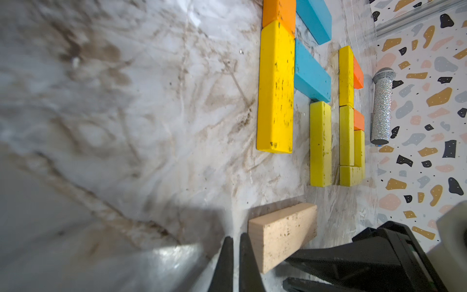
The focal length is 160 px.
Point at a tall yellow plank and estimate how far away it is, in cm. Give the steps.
Pixel: (278, 41)
Edges: (274, 152), (278, 21)
Span in pixels = √((278 − 274)² + (152 − 21)²) = 131 px
Physical span ≈ 9.1 cm
Depth = focal length × physical span / span in pixels = 160 × 9.1 / 131 = 11.1 cm
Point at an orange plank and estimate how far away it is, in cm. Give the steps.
Pixel: (359, 118)
Edges: (359, 112), (359, 129)
Span in pixels = 129 − 112 = 17 px
Physical span ≈ 3.1 cm
Depth = focal length × physical span / span in pixels = 160 × 3.1 / 17 = 29.2 cm
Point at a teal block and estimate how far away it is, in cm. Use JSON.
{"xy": [312, 78], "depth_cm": 16.1}
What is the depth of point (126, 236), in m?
0.067
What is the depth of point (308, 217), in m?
0.149
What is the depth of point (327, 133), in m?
0.190
